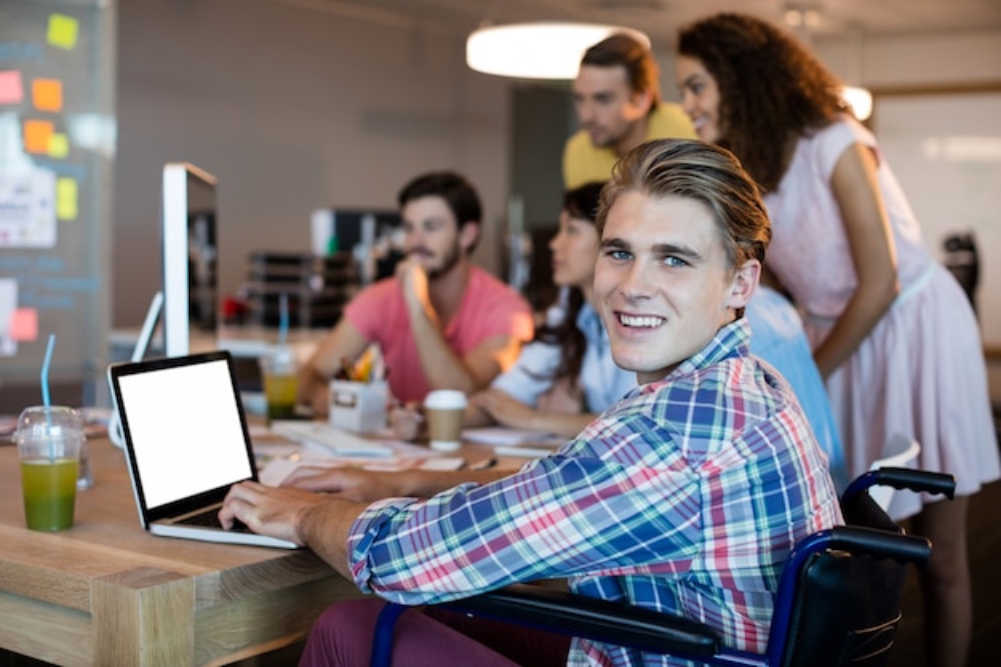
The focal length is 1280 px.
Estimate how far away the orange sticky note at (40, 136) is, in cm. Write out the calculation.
Edge pixels: (39, 119), (39, 154)
Physical span: about 13.1 cm
Apparent span = 154 - 119 = 35 px
Depth = focal length * physical span / apparent span = 1280 * 13.1 / 35 = 479.1 cm
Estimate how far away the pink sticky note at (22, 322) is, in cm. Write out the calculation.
Edge pixels: (24, 307), (24, 341)
Physical span: about 13.0 cm
Apparent span = 341 - 307 = 34 px
Depth = focal length * physical span / apparent span = 1280 * 13.0 / 34 = 489.4 cm
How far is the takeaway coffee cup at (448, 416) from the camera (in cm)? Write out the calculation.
Edge pixels: (445, 389), (446, 451)
Physical span: about 12.3 cm
Apparent span = sqrt((446 - 445)^2 + (451 - 389)^2) = 62 px
Depth = focal length * physical span / apparent span = 1280 * 12.3 / 62 = 253.9 cm
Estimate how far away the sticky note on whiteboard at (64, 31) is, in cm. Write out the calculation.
Edge pixels: (62, 14), (62, 49)
Physical span: about 13.2 cm
Apparent span = 49 - 14 = 35 px
Depth = focal length * physical span / apparent span = 1280 * 13.2 / 35 = 482.7 cm
